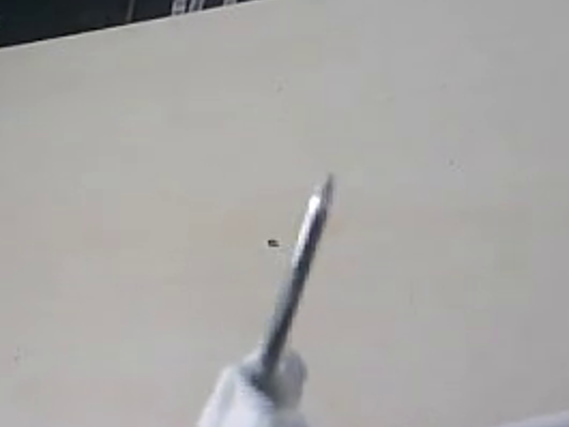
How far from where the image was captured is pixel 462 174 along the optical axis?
528 mm

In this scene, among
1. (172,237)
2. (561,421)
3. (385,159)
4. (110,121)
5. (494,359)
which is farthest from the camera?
(110,121)

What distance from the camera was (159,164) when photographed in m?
0.66

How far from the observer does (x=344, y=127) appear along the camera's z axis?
23.22 inches

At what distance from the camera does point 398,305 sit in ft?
1.66

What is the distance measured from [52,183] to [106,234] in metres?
0.08

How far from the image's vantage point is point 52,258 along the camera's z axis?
2.202 ft

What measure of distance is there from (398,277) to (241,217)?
0.12 m

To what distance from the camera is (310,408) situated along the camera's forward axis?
0.50 meters

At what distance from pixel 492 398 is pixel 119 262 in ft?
0.87

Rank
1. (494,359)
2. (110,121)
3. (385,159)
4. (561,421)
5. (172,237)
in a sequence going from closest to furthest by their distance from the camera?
(561,421) → (494,359) → (385,159) → (172,237) → (110,121)

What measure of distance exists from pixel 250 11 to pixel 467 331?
0.997ft

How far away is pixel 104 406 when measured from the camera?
1.885 feet

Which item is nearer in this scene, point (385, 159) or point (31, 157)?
point (385, 159)

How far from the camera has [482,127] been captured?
0.54 meters

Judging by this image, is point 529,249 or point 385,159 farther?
point 385,159

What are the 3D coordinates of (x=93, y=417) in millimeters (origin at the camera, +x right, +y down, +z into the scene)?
(-105, 112, 573)

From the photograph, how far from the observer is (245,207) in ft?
1.97

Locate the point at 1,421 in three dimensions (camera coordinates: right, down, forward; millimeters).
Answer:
(-168, 123, 614)

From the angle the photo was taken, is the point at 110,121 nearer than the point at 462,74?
No

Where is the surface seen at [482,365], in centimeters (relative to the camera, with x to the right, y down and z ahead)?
(8.6, 6.7, 46.4)

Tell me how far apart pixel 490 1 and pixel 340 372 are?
0.22 metres

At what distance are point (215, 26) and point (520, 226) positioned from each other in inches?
11.61
